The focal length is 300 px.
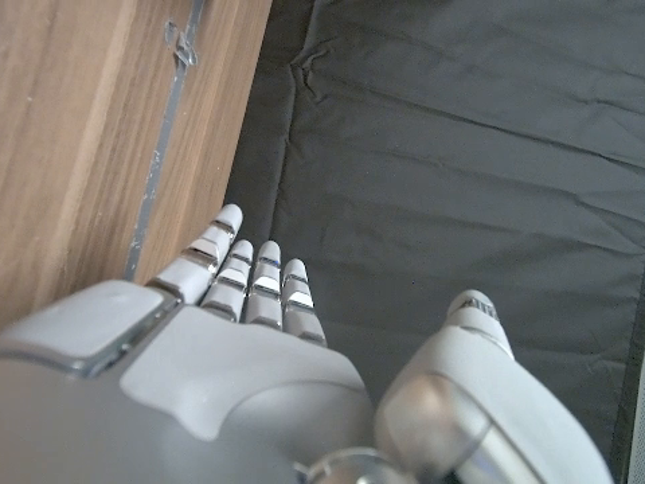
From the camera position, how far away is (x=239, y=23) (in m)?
0.375

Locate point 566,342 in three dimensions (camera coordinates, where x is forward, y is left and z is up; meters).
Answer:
(0.590, -0.460, -0.177)

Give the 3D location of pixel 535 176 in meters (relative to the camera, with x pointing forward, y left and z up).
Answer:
(0.593, -0.399, 0.112)

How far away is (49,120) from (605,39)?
0.895m

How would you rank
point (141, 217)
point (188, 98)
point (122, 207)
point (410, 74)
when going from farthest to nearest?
point (410, 74) > point (188, 98) > point (141, 217) > point (122, 207)

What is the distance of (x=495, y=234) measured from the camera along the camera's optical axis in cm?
57.3

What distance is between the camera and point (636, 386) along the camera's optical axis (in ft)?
2.013

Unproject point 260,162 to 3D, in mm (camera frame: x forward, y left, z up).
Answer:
(504, 107, 124)

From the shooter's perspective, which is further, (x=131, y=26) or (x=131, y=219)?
(x=131, y=219)

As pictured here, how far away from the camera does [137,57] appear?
176mm

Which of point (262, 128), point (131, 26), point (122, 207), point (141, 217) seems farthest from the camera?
point (262, 128)

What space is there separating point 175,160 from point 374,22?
0.472 m

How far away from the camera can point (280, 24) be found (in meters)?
0.525

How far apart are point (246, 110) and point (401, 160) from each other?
0.281 m

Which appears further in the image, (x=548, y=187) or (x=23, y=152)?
(x=548, y=187)

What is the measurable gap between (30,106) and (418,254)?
0.523 meters

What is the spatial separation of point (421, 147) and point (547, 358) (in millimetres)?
436

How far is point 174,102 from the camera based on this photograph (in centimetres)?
23.8

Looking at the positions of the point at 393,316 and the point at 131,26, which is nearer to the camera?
the point at 131,26

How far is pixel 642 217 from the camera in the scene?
2.068 feet

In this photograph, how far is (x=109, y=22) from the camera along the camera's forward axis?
14.7 cm

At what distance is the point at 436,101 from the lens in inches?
22.30

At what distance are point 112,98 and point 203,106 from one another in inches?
6.19
